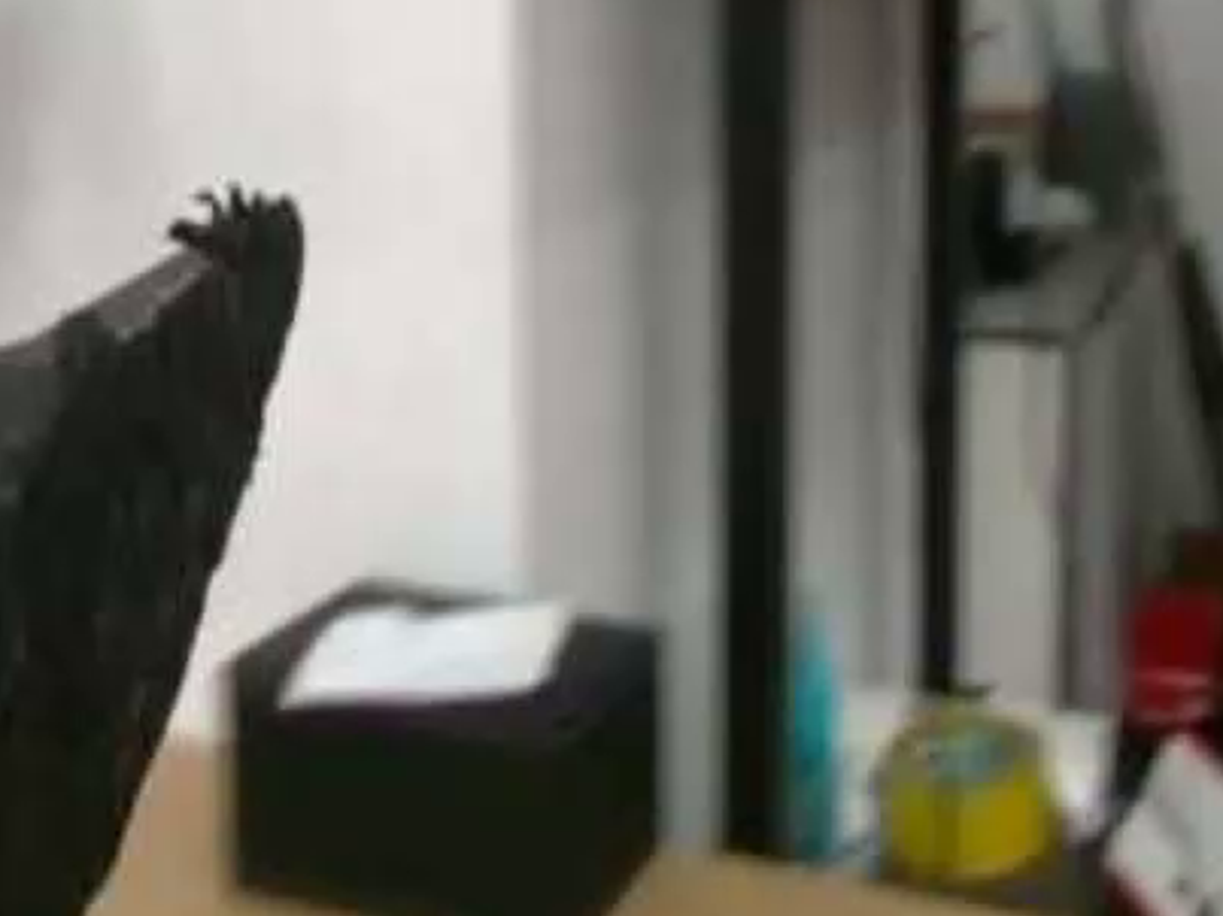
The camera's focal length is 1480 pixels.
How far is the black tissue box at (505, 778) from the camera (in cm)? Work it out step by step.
Actual size ≈ 21.7 cm
Opposite edges: (234, 731), (655, 804)
Size in the image = √((655 - 234)² + (804 - 731)²) = 427 px
Depth = focal length · actual size / size in the image = 1480 · 21.7 / 427 = 75.2 cm
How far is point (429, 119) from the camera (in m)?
0.84
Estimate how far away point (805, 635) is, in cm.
110.3
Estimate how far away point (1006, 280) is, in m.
2.05
